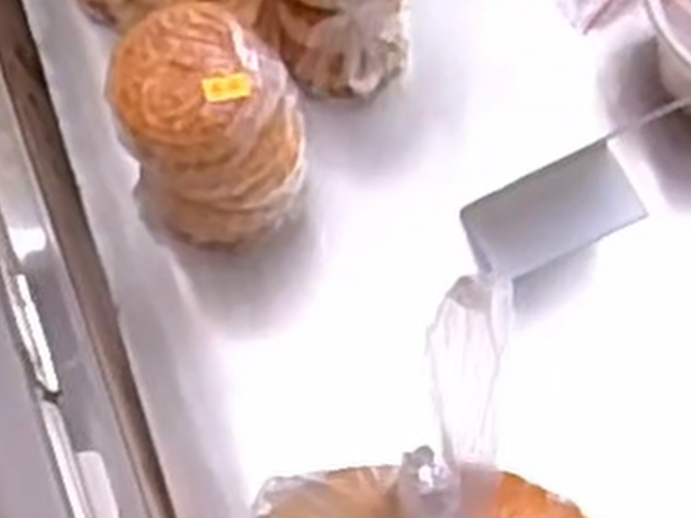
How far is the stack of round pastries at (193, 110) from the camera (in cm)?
74.7
